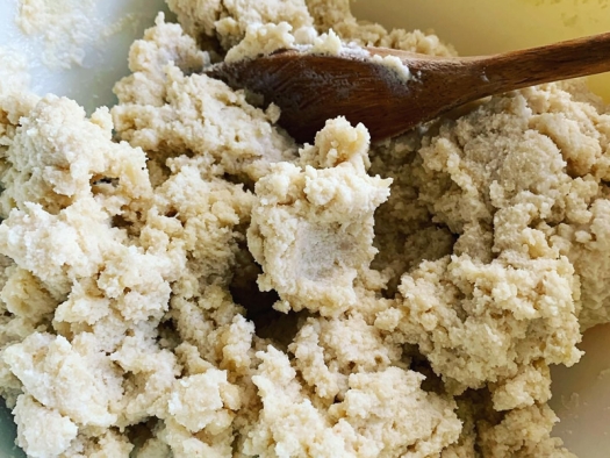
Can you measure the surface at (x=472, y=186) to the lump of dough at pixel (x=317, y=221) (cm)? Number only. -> 6.2
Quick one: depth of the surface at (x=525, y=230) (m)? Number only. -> 0.308
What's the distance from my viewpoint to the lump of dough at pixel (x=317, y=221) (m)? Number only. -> 0.300
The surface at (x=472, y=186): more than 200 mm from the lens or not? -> yes
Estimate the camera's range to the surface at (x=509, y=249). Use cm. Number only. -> 31.0
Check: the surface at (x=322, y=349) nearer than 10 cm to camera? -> no
